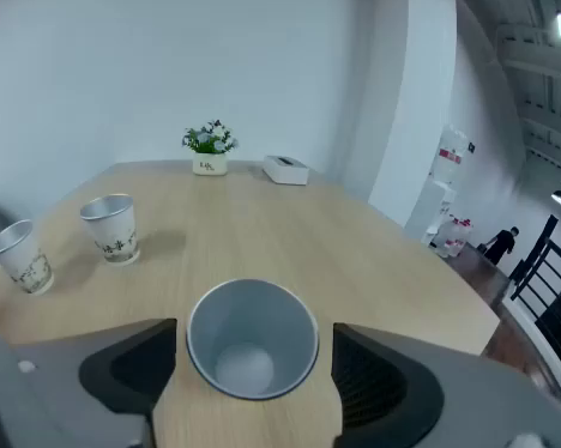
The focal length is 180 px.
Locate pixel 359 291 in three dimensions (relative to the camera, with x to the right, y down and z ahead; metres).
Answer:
(0.118, 0.097, 0.252)

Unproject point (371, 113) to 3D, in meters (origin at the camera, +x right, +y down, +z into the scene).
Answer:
(0.468, -0.555, 0.819)

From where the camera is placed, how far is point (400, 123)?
724 millimetres

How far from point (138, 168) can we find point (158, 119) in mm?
248

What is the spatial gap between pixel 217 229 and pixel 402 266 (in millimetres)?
365

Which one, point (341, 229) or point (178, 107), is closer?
point (341, 229)

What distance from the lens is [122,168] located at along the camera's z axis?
1.865 feet

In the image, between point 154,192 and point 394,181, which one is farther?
point 394,181

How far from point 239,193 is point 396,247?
412mm

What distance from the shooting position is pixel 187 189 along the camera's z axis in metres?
0.45

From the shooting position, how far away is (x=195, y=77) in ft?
1.98

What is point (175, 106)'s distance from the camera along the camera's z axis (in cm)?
63.0

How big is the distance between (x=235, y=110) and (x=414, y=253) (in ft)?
2.75

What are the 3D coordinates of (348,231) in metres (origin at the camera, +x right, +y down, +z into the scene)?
(0.154, 0.016, 0.406)

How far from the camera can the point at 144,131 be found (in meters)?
0.63

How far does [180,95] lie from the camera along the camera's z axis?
61.6cm

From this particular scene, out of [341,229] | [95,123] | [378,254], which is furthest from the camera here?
[95,123]

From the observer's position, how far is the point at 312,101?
809 mm

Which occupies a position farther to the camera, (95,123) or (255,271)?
(95,123)

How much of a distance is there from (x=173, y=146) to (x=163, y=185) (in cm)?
37.5

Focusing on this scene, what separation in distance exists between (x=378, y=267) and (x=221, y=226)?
0.30 metres

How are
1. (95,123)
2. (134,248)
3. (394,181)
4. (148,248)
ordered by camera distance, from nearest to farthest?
(134,248) → (148,248) → (95,123) → (394,181)

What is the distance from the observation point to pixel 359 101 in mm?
867
